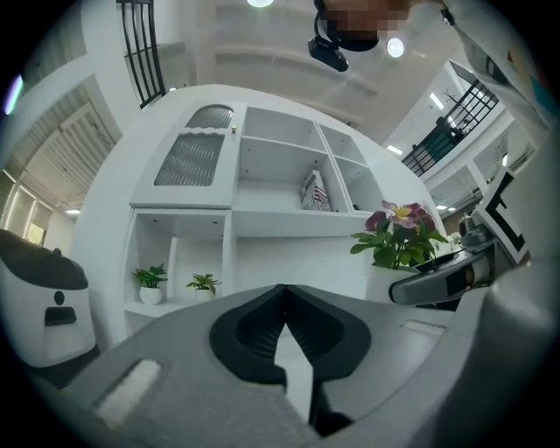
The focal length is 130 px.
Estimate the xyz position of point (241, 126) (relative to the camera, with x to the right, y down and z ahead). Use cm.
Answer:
(-16.3, -38.0, 45.6)

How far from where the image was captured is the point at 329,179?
0.555 meters

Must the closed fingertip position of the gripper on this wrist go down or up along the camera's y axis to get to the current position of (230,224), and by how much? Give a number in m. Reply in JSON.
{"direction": "up", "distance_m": 0.044}

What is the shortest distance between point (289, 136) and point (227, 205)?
683 mm

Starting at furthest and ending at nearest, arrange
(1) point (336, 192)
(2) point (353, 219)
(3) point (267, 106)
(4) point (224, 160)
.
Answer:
(3) point (267, 106) > (1) point (336, 192) > (2) point (353, 219) > (4) point (224, 160)

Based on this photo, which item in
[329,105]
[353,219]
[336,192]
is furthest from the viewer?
[329,105]

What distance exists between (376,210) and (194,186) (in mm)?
780

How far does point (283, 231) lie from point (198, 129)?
51.5cm

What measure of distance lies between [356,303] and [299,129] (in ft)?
2.916

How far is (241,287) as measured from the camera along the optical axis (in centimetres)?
50.7

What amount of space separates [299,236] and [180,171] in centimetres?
52.4

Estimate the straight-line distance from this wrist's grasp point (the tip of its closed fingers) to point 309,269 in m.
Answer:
0.535

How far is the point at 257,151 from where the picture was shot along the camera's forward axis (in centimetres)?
52.0

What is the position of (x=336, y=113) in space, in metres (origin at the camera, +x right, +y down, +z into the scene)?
(1.833, -3.591, 3.526)

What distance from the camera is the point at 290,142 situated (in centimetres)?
78.9

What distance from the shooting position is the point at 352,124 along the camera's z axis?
150.42 inches

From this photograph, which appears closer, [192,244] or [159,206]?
[159,206]

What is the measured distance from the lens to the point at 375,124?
3.408 meters

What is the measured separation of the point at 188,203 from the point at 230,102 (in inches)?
24.33

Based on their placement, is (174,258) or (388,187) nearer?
(174,258)

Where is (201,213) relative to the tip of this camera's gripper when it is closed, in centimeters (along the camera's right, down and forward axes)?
(-20.6, -7.2, 19.0)

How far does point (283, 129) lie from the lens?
2.315 ft

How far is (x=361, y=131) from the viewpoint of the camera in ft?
12.595

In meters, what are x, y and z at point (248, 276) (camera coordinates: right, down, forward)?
(-0.142, 0.241, 0.528)

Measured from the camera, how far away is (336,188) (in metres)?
0.509

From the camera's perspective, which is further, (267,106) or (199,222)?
(267,106)

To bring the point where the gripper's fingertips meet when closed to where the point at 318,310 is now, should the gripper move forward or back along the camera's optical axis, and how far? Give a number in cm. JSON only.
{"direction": "back", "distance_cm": 4.4}
